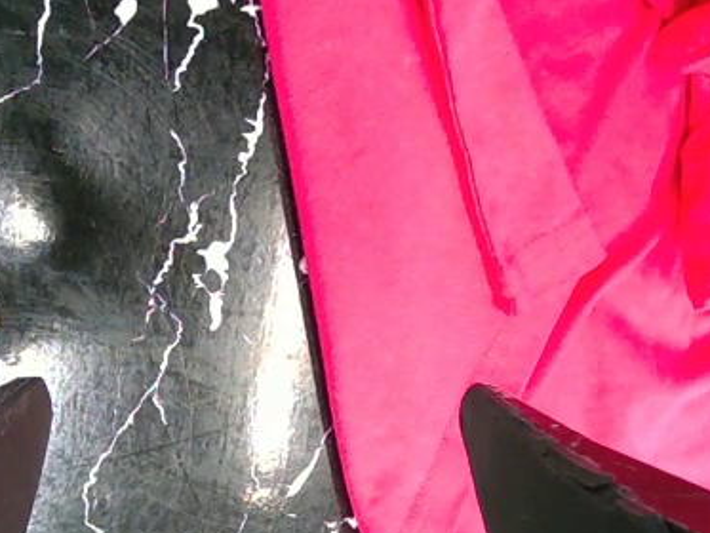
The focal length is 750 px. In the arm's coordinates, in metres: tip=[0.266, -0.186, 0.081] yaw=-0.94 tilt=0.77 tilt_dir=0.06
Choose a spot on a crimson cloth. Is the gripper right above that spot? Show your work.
Crimson cloth: pixel (573, 67)
Going straight down, the gripper lands at: (141, 320)
Error right in the image ≈ 0.157 m
Error up in the image ≈ 0.076 m
Image right, in the arm's axes = (cos(yaw), sin(yaw)) = (cos(-0.94), sin(-0.94)) = (0.590, -0.808)
Image up, in the arm's axes = (-sin(yaw), cos(yaw)) = (0.808, 0.590)
Move = error right × image right + error up × image up = 0.157 × (0.590, -0.808) + 0.076 × (0.808, 0.590) = (0.154, -0.082) m
New position = tip + move = (0.266, -0.186) + (0.154, -0.082) = (0.420, -0.268) m
Distance to move = √(0.154² + (-0.082)²) = 0.174 m
Lined up (within 0.02 m)? 0.174 ≥ 0.02, so no
